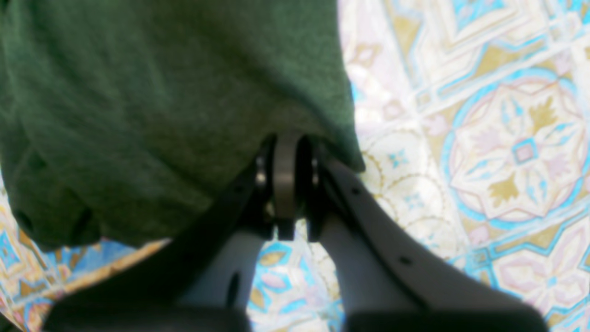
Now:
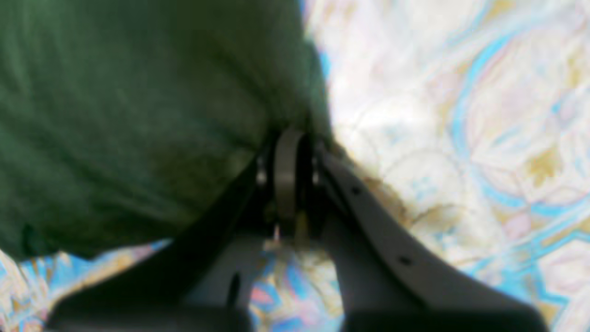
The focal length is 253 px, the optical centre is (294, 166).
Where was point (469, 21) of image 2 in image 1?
[457, 82]
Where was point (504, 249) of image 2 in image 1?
[468, 252]
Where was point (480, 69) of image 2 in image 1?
[462, 118]
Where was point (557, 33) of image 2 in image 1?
[519, 97]
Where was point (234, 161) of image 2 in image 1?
hidden
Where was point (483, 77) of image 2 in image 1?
[464, 124]
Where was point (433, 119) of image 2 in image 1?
[425, 151]
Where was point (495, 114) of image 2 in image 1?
[470, 152]
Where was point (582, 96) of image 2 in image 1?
[532, 143]
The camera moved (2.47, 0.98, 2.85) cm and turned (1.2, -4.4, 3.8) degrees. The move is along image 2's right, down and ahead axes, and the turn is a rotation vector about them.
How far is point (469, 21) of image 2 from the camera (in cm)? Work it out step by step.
Same point in image 1: (457, 82)
Lens distortion: small
With the camera's turn undone = (457, 82) rotated by (-1.2, 4.4, -3.8) degrees = (478, 72)
Disparity in y = 72 − 21 = 51 px
Pixels from centre = 72 − 166 = -94 px
Depth = (focal length × move down − pixels from centre × move ahead) / disparity = (253 × 0.98 − (-94) × 2.85) / 51 = (247.94 − (-267.9)) / 51 = 515.84 / 51 = 10.1 cm
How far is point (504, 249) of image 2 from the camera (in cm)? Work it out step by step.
Same point in image 1: (468, 252)
Lens distortion: small
With the camera's turn undone = (468, 252) rotated by (-1.2, 4.4, -3.8) degrees = (506, 250)
Disparity in x = 506 − 504 = 2 px, too small to triangulate
Depth by eye ≈ 11.7 cm
